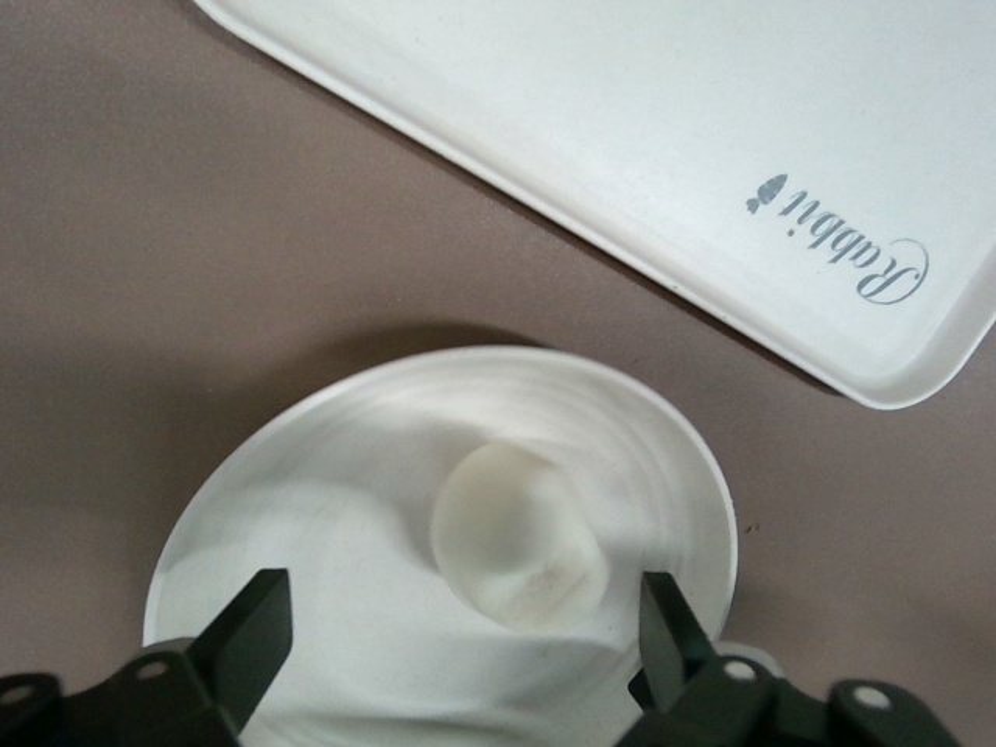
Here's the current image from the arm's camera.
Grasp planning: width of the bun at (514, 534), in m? about 0.05 m
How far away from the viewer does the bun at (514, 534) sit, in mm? about 188 mm
